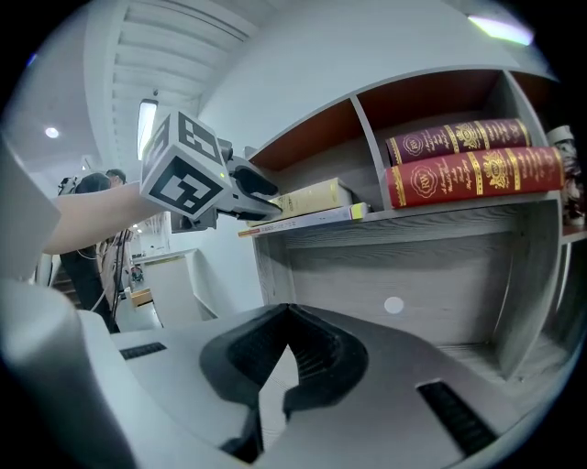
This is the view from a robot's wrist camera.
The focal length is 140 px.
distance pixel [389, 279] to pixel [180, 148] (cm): 40.8
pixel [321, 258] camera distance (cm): 38.5
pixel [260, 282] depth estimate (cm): 36.5
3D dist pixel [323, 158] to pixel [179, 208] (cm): 35.5
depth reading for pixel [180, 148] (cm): 7.2
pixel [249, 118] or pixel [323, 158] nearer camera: pixel [323, 158]
